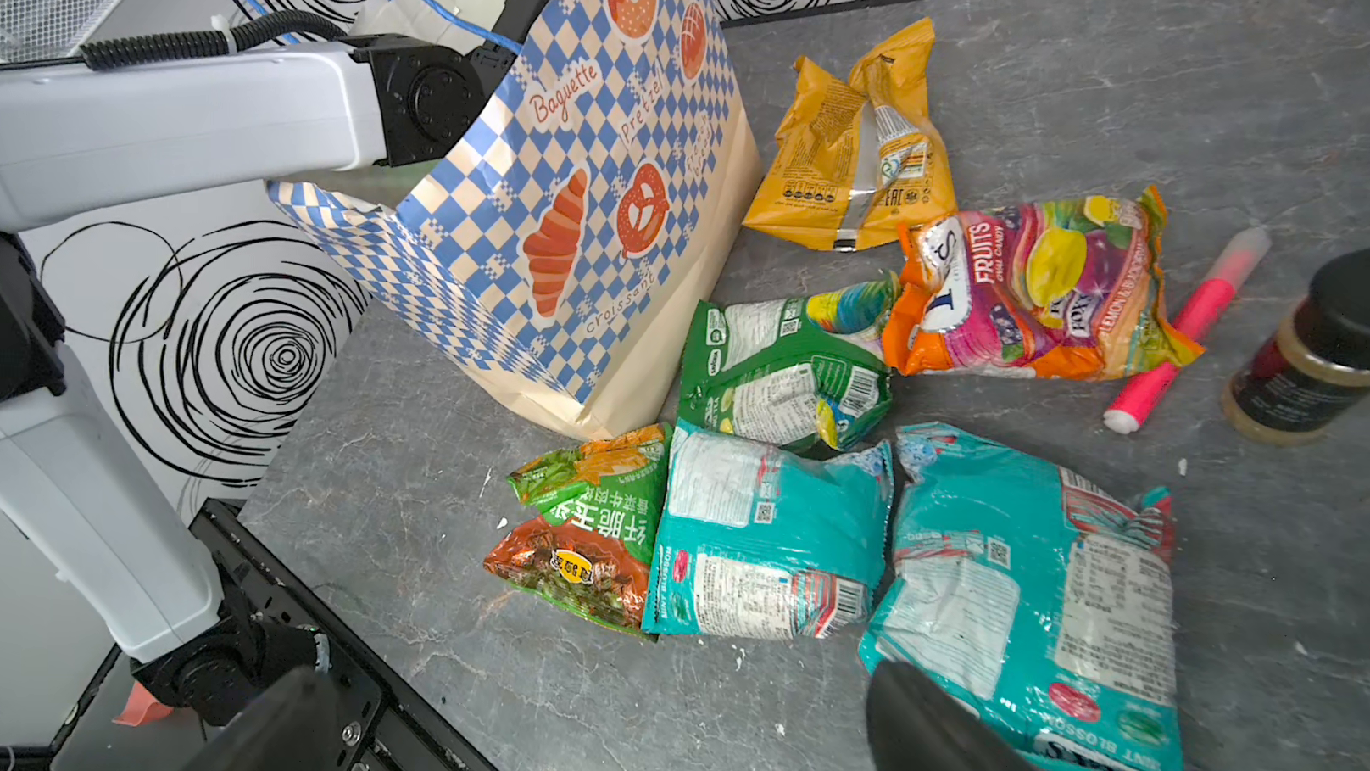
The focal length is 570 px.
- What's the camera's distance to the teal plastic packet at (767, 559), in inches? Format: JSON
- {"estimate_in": 12.2}
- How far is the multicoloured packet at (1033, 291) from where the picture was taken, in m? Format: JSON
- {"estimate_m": 0.344}
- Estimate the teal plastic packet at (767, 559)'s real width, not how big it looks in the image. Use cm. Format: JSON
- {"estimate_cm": 13.0}
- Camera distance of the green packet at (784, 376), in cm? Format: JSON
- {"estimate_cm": 36.6}
